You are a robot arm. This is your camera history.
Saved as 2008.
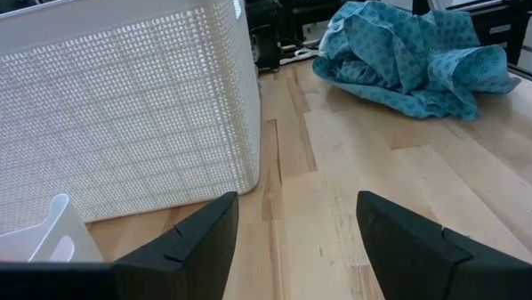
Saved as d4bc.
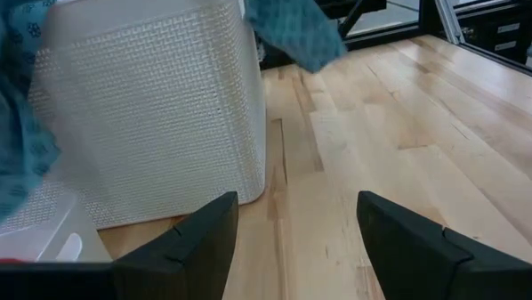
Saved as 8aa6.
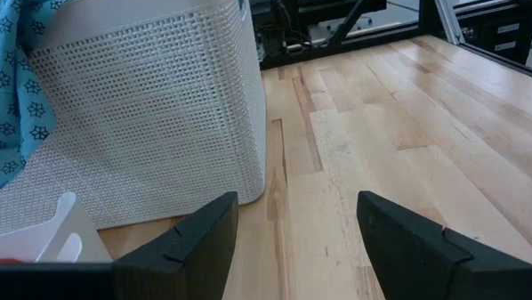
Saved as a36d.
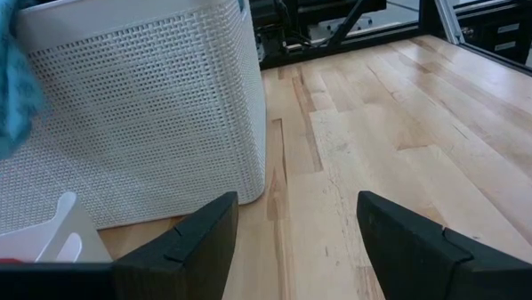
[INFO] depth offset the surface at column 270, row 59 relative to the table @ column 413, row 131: 35.5 centimeters
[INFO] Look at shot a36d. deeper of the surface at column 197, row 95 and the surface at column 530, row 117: The surface at column 530, row 117
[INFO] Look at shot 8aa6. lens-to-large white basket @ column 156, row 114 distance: 26.0 centimeters
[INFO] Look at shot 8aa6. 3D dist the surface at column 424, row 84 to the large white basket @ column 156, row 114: 41.5 centimeters
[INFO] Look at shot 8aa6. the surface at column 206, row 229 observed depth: 7.2 centimeters
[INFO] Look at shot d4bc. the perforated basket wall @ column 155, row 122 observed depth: 26.5 centimeters
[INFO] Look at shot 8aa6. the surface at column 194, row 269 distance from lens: 6.4 centimeters
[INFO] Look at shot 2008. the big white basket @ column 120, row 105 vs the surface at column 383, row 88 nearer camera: The big white basket @ column 120, row 105
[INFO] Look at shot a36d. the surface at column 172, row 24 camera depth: 22.0 centimeters
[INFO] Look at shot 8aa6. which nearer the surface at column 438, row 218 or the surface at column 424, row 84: The surface at column 438, row 218
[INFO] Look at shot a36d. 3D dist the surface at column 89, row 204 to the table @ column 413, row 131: 39.2 centimeters
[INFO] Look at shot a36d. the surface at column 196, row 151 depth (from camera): 28.3 centimeters
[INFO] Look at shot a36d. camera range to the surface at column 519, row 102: 36.2 centimeters
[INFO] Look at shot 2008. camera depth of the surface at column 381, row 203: 9.1 centimeters
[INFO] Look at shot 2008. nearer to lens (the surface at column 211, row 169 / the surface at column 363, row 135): The surface at column 211, row 169
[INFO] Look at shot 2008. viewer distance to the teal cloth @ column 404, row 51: 36.9 centimeters
